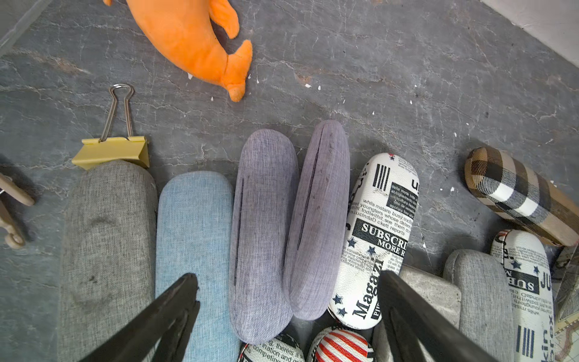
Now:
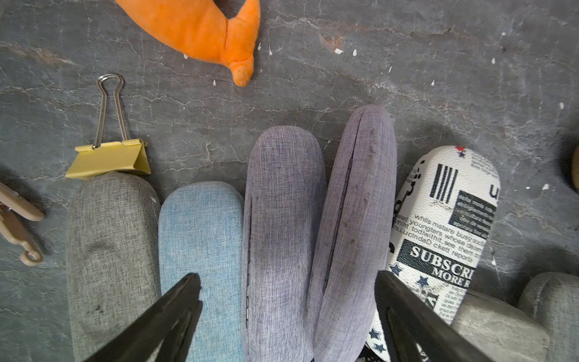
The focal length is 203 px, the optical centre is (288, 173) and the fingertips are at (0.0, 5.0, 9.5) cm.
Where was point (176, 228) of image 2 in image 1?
[176, 205]
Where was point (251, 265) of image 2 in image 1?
[241, 230]
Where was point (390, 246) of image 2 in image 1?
[347, 225]
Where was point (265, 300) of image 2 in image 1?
[252, 256]
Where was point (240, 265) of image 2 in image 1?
[229, 237]
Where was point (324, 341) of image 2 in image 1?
[298, 283]
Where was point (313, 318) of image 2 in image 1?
[289, 270]
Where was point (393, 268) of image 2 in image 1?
[350, 241]
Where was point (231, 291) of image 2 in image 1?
[220, 260]
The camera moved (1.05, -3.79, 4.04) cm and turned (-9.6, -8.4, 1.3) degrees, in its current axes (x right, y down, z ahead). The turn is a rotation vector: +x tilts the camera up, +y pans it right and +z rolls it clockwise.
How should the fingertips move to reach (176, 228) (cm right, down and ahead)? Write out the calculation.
Match in image 1: (176, 205)
Lens distortion: small
With the camera's turn undone = (176, 205) rotated by (9.6, 8.4, -1.3) degrees = (214, 172)
Disparity in y = 172 − 228 = -56 px
Pixels from centre = 172 − 173 = -1 px
Depth = (focal length × move down − pixels from centre × move ahead) ÷ disparity = (203 × (-3.79) − (-1) × 4.04) ÷ (-56) = (-769.37 − (-4.04)) ÷ (-56) = -765.33 ÷ (-56) = 13.7 cm
Right of the camera ≈ -7.6 cm
Down from the camera ≈ 3.5 cm
Offset = (right, down, depth) − fingertips = (-7.6, 3.5, 13.7) − (0.0, 5.0, 9.5) = (-7.6, -1.5, 4.2) cm
If I closed now, would that point be between the fingertips? no
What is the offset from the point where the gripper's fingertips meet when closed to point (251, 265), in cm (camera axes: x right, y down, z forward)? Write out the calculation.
Match in image 1: (241, 230)
Lens distortion: small
With the camera's turn undone = (241, 230) rotated by (9.6, 8.4, -1.3) degrees = (273, 194)
Disparity in y = 194 − 265 = -71 px
Pixels from centre = 194 − 173 = 21 px
Depth = (focal length × move down − pixels from centre × move ahead) ÷ disparity = (203 × (-3.79) − 21 × 4.04) ÷ (-71) = (-769.37 − 84.84) ÷ (-71) = -854.21 ÷ (-71) = 12.0 cm
Right of the camera ≈ -2.2 cm
Down from the camera ≈ 5.2 cm
Offset = (right, down, depth) − fingertips = (-2.2, 5.2, 12.0) − (0.0, 5.0, 9.5) = (-2.2, 0.2, 2.5) cm
If I closed now, would that point be between the fingertips? no
